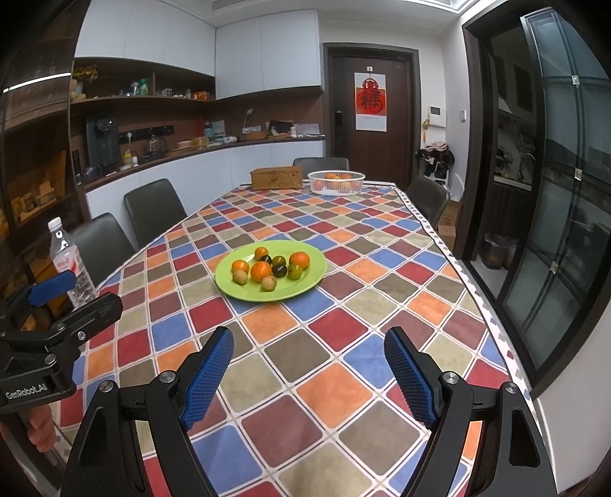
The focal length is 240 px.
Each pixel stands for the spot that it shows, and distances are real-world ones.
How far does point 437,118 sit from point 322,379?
8.428 feet

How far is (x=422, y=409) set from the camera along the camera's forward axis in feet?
0.23

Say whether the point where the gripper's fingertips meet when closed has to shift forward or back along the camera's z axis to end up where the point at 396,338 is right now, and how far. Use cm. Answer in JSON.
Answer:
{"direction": "back", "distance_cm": 2.2}

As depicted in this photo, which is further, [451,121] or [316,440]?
[451,121]

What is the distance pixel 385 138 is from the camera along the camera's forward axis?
7.168 feet

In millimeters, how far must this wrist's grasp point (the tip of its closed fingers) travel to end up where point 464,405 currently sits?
90

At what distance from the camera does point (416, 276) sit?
0.44 metres

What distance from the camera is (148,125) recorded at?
52.29 inches

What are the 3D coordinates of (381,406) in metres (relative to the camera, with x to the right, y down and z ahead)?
(0.082, 0.163, 0.223)

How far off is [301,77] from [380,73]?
3.077 ft

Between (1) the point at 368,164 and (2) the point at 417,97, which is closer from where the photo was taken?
(2) the point at 417,97

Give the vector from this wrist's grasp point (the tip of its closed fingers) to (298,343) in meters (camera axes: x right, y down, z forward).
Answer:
(-0.015, 0.075, 0.184)

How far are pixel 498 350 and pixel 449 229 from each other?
1.94 meters

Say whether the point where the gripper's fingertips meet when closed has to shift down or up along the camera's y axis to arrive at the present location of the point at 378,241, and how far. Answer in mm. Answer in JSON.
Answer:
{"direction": "up", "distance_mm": 93}

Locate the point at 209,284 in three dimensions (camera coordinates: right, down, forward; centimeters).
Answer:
(-20.0, 4.3, 44.1)

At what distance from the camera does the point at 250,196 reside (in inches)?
40.46

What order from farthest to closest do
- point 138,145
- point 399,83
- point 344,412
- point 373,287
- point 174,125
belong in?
point 399,83 > point 174,125 > point 138,145 > point 373,287 > point 344,412

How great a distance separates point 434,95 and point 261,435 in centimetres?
274.2

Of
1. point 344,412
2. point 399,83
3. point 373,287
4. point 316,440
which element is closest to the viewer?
point 316,440

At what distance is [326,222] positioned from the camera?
0.71 meters

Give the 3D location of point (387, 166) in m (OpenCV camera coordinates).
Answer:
(0.853, -1.064, 2.331)

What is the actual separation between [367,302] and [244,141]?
2.25 m

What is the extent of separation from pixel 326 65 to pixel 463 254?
2236mm

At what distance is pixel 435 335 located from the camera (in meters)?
0.31

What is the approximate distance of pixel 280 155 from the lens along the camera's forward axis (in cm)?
200.8

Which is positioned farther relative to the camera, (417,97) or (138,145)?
(417,97)

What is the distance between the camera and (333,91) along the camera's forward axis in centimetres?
199.9
